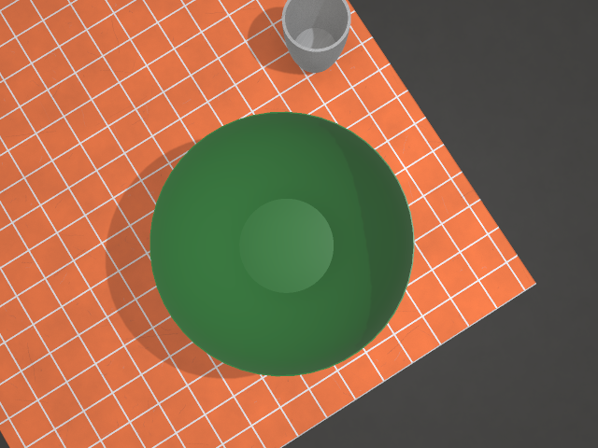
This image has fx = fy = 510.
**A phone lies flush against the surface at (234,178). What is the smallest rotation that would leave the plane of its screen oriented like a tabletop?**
55°

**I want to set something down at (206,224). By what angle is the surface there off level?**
55°

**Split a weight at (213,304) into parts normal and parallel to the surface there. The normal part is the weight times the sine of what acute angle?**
31°

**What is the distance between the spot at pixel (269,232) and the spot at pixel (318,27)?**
26.2 centimeters

